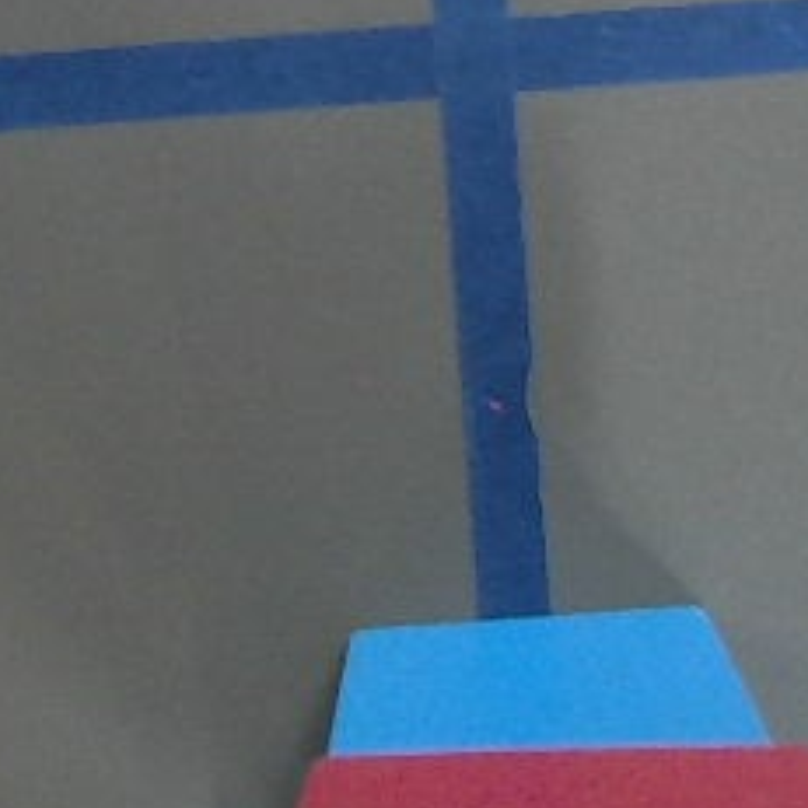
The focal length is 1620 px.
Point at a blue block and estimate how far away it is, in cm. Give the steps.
Pixel: (589, 680)
Endpoints: (342, 687), (741, 675)
Span in the image = sqrt((741 - 342)^2 + (687 - 675)^2) = 399 px
Actual span ≈ 4.9 cm
Distance = focal length * actual span / span in the image = 1620 * 4.9 / 399 = 19.9 cm
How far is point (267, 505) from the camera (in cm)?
22.3
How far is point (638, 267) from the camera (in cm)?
22.1
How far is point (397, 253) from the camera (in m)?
0.221
